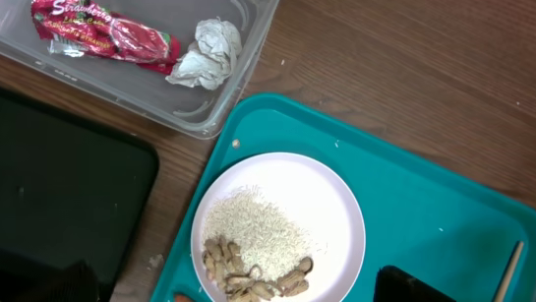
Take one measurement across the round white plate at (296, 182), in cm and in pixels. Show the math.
Physical span ≈ 18.7 cm
Edge pixels: (191, 241), (365, 241)
Span in pixels = 365 - 191 = 174 px
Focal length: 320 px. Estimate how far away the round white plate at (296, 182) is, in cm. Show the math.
Depth = focal length × physical span / span in pixels = 320 × 18.7 / 174 = 34.4 cm
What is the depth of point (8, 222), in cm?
32.7
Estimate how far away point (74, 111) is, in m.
0.339
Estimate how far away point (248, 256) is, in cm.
33.7
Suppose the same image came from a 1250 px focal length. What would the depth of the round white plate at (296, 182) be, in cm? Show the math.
Depth = focal length × physical span / span in pixels = 1250 × 18.7 / 174 = 134.3 cm
